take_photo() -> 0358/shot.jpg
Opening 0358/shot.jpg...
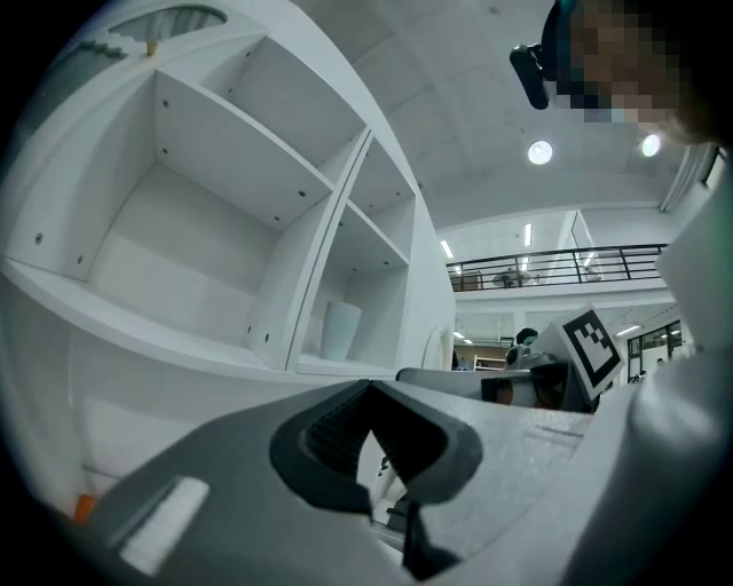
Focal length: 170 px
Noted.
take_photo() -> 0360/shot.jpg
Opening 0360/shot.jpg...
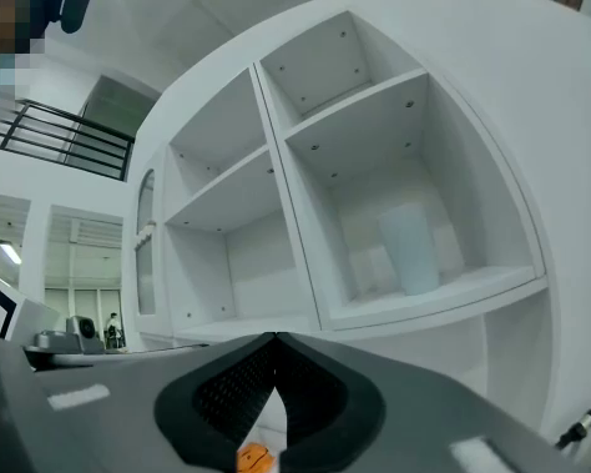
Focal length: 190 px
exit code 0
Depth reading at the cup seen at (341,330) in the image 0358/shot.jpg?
0.35 meters
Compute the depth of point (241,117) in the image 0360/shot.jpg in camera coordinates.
0.55 meters
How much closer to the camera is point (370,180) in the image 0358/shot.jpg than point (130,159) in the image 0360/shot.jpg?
1.32 meters
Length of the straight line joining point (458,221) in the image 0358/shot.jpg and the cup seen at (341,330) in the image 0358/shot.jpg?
4.26 meters
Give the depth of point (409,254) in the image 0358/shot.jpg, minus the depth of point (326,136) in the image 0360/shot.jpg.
0.18 meters
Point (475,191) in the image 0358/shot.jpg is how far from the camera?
3.26 meters
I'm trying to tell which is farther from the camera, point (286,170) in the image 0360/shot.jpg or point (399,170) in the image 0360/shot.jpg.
Point (399,170) in the image 0360/shot.jpg
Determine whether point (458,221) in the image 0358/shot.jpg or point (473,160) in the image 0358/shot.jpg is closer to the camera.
Point (473,160) in the image 0358/shot.jpg
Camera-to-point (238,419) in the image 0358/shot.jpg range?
0.05 meters
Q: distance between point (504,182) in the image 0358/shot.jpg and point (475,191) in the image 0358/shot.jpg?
0.68 meters
